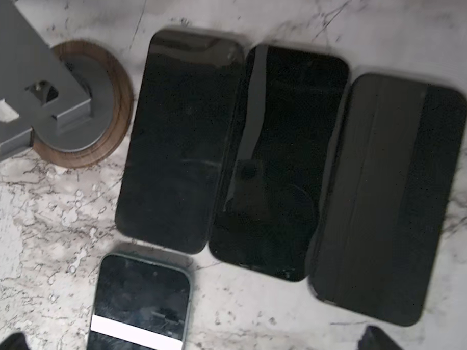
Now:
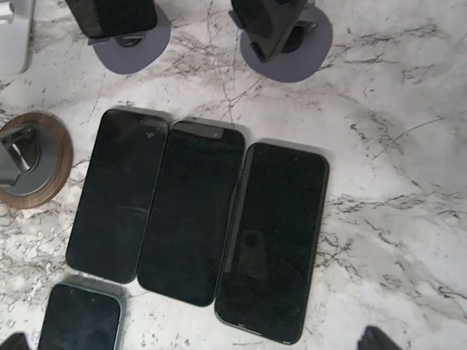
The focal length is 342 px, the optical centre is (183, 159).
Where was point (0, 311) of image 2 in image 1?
[38, 283]
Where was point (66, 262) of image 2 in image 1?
[115, 227]
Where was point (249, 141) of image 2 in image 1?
[354, 72]
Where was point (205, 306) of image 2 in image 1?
[296, 280]
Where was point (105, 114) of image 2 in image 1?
[155, 38]
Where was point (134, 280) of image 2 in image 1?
[204, 250]
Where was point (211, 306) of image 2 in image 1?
[303, 281]
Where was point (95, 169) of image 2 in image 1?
[146, 111]
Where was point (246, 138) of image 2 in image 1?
[350, 68]
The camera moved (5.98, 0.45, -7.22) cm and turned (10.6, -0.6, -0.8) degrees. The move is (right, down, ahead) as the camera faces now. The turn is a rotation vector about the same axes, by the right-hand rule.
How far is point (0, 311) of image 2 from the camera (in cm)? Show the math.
Match in image 1: (38, 283)
Lens distortion: small, but non-square pixels can throw off triangulation
Depth: about 32.2 cm
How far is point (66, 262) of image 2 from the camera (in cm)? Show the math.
Match in image 1: (115, 227)
Lens distortion: small, but non-square pixels can throw off triangulation
Depth: about 32.1 cm
